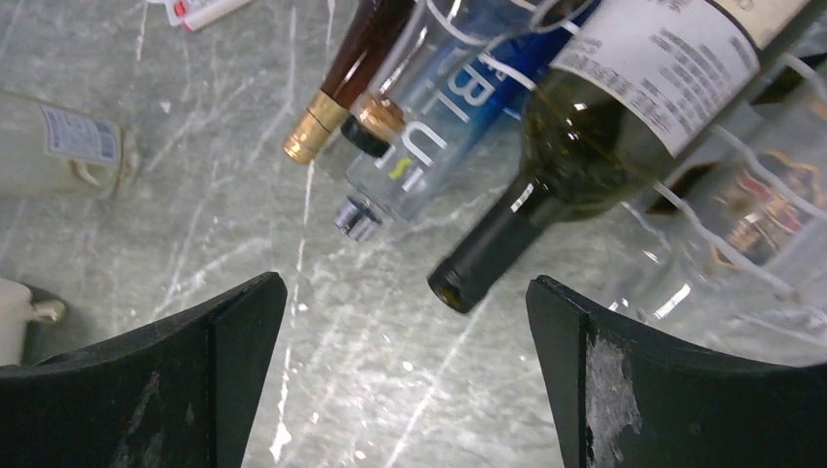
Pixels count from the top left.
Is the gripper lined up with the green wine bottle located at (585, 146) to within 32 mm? No.
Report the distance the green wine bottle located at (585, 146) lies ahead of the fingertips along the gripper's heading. 65 mm.
